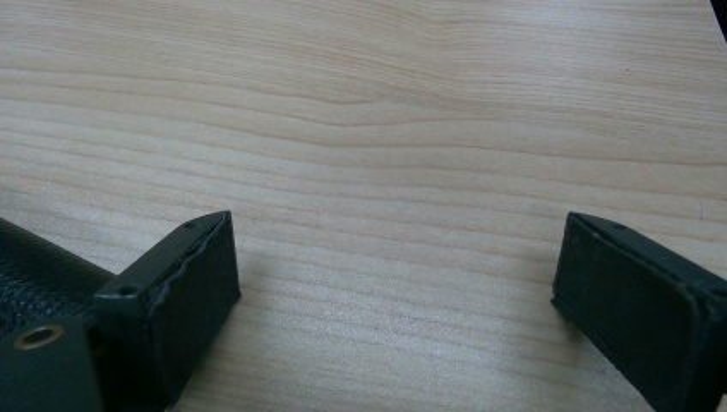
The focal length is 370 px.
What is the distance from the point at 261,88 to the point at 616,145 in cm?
12.1

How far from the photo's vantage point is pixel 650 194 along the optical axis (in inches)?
4.39

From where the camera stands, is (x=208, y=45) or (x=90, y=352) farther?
(x=208, y=45)

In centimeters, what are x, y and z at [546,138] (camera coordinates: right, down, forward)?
(6.0, -2.2, 12.2)

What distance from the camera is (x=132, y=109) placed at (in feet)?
0.426

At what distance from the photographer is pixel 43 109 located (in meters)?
0.130

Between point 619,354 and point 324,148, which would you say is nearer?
point 619,354

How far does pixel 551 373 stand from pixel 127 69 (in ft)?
0.557

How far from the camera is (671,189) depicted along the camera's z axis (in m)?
0.112

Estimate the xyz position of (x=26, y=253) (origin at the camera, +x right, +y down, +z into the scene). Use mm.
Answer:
(-71, 10, 78)

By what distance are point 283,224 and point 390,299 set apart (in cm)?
3.7

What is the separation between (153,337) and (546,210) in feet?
0.336

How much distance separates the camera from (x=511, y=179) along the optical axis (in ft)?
0.376

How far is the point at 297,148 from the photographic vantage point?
12.1cm

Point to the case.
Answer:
(33, 265)

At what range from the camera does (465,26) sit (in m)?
0.148

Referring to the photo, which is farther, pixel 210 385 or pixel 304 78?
pixel 304 78

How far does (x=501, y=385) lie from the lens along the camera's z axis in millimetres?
87
